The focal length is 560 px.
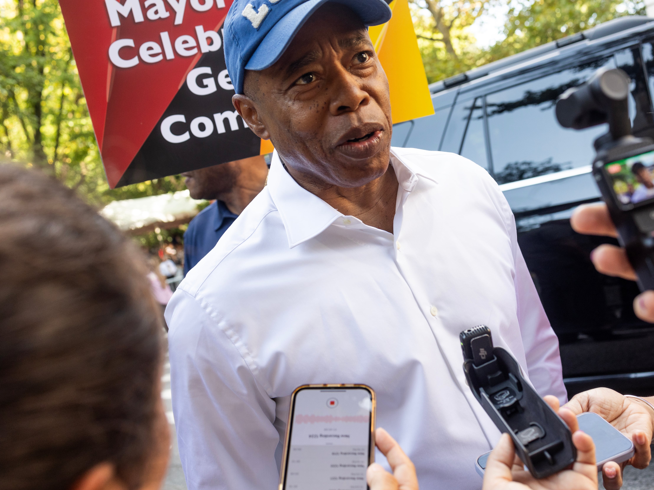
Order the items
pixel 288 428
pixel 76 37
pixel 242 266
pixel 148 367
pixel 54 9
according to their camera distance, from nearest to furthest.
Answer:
pixel 148 367 → pixel 288 428 → pixel 242 266 → pixel 76 37 → pixel 54 9

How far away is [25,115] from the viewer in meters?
11.5

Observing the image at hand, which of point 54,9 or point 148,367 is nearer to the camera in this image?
point 148,367

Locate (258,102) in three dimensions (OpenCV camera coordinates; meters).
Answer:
(-0.22, -0.46, 1.79)

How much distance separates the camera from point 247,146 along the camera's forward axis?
7.52ft

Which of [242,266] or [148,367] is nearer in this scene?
[148,367]

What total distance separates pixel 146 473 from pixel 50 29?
1193 centimetres

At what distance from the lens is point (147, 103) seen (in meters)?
2.21

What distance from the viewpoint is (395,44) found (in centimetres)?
236

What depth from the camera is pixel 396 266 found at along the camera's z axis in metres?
1.58

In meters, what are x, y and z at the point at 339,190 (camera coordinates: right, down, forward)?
(0.04, -0.17, 1.79)

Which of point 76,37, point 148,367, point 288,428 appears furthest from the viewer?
point 76,37

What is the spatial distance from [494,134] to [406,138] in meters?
0.66

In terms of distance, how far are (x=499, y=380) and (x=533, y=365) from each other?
0.78 m

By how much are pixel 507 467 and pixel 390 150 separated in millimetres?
1125

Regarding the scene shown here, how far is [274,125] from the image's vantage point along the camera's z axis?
176cm

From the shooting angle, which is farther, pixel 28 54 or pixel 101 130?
pixel 28 54

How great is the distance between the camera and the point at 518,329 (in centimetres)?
167

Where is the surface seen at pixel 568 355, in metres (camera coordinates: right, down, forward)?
(1.31, 0.60, 2.99)

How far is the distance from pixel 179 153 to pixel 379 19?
97 centimetres

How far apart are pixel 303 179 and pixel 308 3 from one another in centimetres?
52

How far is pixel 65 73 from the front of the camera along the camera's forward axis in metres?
11.1

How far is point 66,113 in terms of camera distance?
13.2m
